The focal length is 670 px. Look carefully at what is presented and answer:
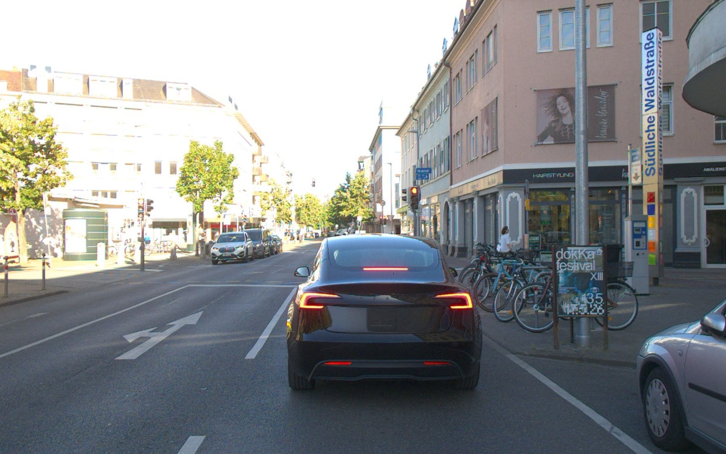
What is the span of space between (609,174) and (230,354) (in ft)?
69.7

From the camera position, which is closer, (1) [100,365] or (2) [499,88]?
(1) [100,365]

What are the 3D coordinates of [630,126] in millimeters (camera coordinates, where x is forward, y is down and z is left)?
(25949, -3690, -10321)

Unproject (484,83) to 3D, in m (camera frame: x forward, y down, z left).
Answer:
(31.13, -6.34, -5.64)

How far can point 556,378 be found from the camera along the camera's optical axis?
6954mm

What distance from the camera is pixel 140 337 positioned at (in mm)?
9750

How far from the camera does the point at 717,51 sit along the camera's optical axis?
9558 millimetres

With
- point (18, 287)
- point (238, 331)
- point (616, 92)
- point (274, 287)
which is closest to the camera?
point (238, 331)

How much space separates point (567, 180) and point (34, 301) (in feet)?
63.8

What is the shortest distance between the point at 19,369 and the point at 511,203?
22118mm

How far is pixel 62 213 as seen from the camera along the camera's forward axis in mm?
42203

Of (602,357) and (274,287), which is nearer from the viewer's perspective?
(602,357)

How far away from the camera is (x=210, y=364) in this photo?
25.5 feet

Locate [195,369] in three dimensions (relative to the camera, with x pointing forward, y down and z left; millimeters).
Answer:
(7409, 1500, 1853)

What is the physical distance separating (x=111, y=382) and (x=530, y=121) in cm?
2301

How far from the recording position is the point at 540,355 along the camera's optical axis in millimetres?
8326

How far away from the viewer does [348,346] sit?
5.73 metres

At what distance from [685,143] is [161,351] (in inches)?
895

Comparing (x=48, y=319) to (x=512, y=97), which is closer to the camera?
(x=48, y=319)

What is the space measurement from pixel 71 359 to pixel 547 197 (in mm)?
27598

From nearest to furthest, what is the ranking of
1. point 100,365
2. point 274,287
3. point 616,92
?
1. point 100,365
2. point 274,287
3. point 616,92

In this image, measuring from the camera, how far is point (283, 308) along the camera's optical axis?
1324 cm

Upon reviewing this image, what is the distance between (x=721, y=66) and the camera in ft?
32.0
